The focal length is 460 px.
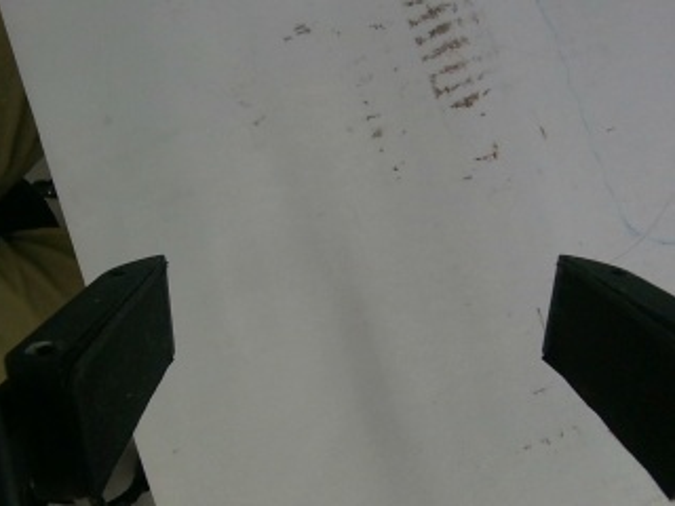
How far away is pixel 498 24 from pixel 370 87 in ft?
0.277

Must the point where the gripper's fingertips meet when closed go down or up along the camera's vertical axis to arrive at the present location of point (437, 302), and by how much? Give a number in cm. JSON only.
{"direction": "down", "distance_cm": 2.1}

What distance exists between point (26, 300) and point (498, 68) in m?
0.394

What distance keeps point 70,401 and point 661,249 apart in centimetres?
30.5

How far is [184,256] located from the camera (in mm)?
256

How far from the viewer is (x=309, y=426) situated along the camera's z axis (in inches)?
10.04

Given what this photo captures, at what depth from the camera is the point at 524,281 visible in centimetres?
26.4

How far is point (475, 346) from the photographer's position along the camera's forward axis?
0.261 m

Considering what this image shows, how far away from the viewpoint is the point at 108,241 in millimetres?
254

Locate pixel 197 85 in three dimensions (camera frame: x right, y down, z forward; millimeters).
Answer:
(-81, -97, 260)

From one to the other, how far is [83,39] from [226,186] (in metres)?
0.121

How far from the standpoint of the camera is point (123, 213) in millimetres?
255

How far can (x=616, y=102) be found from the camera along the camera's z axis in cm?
27.2

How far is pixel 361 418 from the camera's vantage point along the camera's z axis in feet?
0.842

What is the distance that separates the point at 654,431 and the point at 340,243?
7.68 inches

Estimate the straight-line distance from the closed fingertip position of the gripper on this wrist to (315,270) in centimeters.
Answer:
14.7

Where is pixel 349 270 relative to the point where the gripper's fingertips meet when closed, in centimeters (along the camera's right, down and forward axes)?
(0.3, 0.4, 14.7)

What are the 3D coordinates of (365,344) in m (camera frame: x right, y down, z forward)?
(0.016, 0.051, 0.258)

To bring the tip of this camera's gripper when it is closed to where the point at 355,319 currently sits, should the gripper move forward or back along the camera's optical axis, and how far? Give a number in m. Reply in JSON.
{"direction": "forward", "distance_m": 0.146}

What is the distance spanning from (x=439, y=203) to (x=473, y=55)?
3.50 inches

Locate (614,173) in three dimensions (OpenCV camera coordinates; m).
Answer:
(0.159, -0.046, 0.270)

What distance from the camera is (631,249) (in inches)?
10.56
